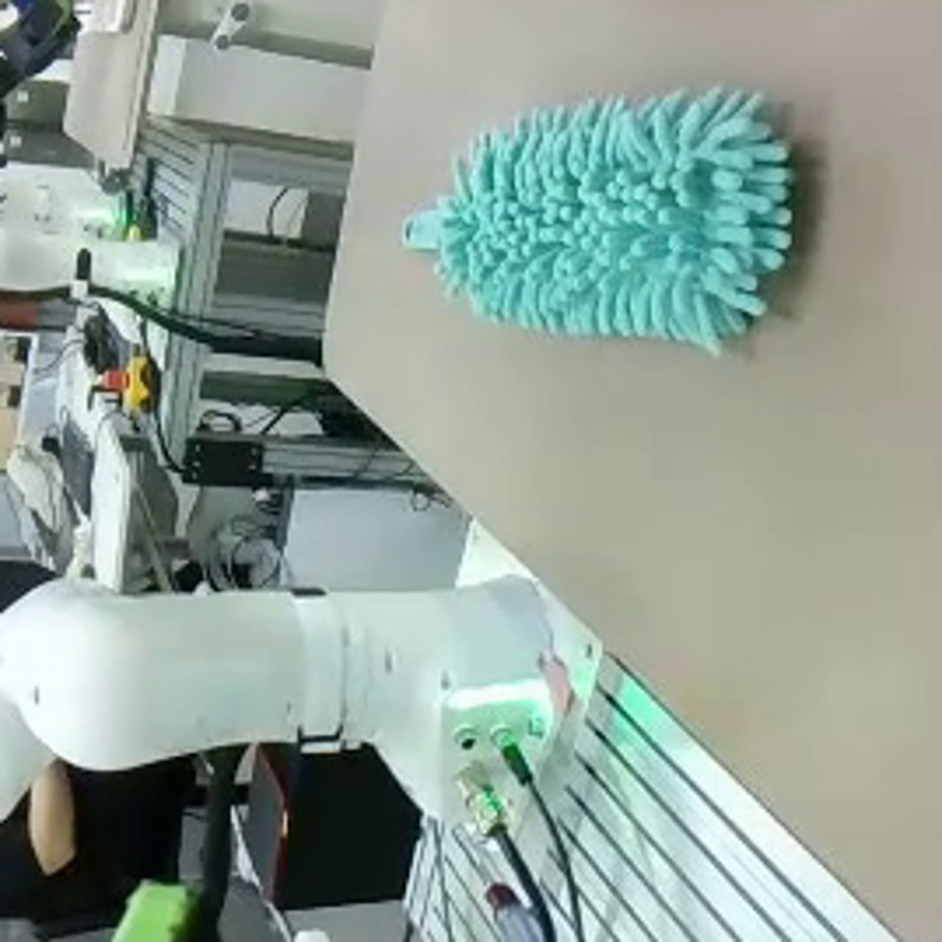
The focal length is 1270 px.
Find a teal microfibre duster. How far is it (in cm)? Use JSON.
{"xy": [628, 218], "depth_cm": 55.0}
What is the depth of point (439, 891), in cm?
114.7
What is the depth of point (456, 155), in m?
0.796
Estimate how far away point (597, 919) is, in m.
0.894
